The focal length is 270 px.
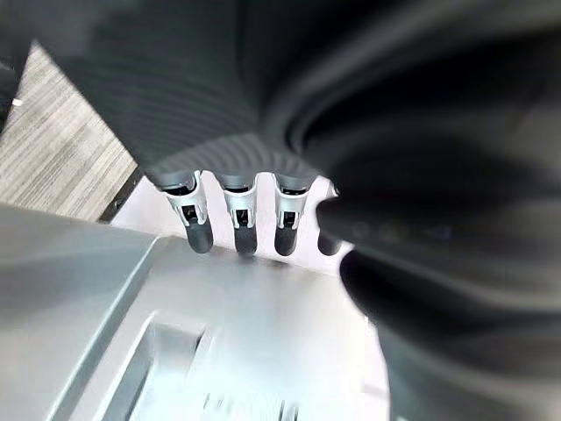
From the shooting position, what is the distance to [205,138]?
8.3 centimetres

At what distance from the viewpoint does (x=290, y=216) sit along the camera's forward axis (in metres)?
0.15

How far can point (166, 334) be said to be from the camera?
181 mm

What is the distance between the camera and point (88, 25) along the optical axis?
0.05 m

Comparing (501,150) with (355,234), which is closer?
(501,150)

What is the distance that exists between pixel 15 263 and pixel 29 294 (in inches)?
0.97

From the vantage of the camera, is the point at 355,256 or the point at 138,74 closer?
the point at 138,74

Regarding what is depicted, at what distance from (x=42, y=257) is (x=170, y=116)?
0.15 m

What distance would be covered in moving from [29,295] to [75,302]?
0.03 m

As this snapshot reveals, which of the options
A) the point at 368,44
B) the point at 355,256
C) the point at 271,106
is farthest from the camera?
the point at 355,256

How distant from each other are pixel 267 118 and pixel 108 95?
1.58 inches

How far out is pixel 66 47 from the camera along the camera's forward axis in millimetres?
57

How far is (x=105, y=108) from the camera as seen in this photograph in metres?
0.07

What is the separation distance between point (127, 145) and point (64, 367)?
0.377ft

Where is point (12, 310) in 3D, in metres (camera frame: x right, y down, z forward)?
(-0.142, 0.044, 0.142)

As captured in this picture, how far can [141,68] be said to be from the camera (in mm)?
61

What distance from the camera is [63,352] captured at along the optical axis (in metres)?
0.14

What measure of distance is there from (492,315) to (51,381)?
0.18 m

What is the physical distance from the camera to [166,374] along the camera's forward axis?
0.17m

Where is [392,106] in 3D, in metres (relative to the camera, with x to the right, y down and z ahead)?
(0.020, -0.022, 0.051)

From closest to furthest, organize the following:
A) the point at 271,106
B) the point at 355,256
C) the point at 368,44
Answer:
the point at 368,44, the point at 271,106, the point at 355,256

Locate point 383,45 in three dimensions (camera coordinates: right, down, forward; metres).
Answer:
(0.016, -0.030, 0.045)

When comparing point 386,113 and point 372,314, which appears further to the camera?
point 372,314
